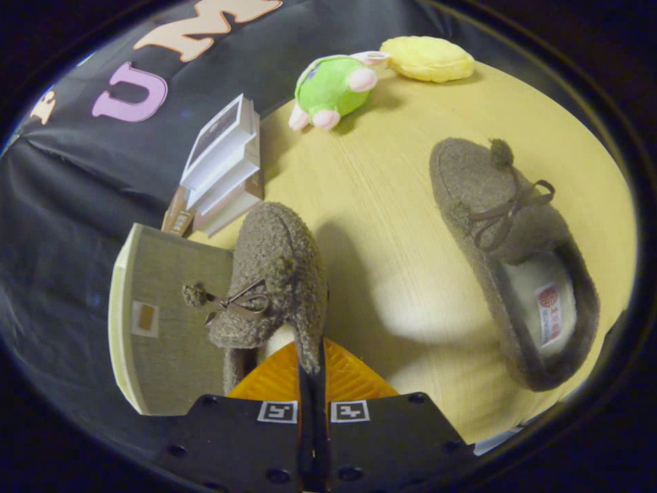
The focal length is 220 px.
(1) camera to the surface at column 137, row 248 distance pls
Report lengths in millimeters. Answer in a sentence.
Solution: The distance from the camera to the surface at column 137, row 248 is 190 mm.
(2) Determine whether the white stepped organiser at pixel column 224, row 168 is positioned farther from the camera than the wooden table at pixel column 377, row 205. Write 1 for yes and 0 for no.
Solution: 1
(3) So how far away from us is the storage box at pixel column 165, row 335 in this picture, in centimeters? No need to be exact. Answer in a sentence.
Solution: The camera is separated from the storage box at pixel column 165, row 335 by 18 cm.
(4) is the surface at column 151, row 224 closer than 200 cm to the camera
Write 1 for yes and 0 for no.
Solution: 1
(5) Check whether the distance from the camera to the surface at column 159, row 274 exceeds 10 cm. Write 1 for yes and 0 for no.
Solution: 1
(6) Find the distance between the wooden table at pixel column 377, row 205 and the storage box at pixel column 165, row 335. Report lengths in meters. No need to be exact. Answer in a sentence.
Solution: The distance separating the wooden table at pixel column 377, row 205 and the storage box at pixel column 165, row 335 is roughly 0.29 m.
